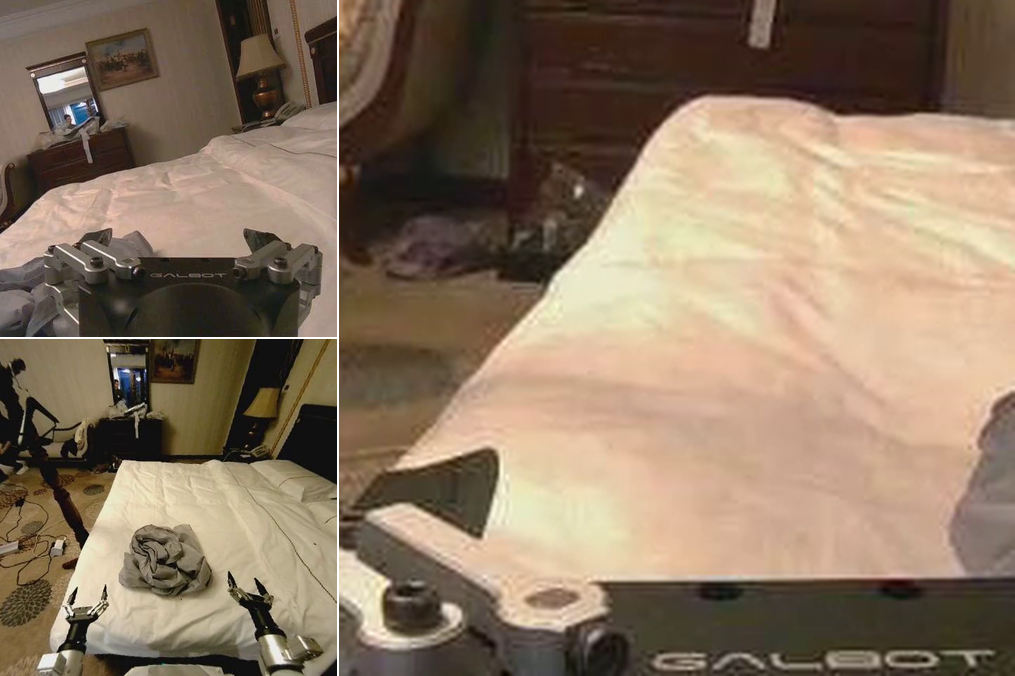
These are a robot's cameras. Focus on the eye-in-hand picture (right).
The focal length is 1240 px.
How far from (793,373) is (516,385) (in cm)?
17.3

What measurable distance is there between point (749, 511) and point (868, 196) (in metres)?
0.758

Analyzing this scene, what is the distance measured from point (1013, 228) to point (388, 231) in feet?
8.791

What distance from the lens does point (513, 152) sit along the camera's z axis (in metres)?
3.433

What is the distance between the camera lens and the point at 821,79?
128.38 inches

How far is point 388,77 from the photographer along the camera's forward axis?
3.114 m

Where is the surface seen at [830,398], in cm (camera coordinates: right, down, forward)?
(9.4, 3.5, 76.2)

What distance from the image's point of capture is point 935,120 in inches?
71.19

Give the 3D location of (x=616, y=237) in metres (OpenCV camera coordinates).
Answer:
(-0.051, -0.090, 1.084)

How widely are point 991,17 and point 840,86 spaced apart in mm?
718

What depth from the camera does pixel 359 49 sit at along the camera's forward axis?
3134mm

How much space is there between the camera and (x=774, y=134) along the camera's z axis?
165.6 cm

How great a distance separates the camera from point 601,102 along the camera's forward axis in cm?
334.8

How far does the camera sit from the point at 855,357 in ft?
2.669

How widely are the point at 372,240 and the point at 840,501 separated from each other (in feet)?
9.898

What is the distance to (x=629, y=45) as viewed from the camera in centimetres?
328.9

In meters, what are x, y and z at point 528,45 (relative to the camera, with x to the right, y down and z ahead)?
(-0.401, -0.799, 3.321)
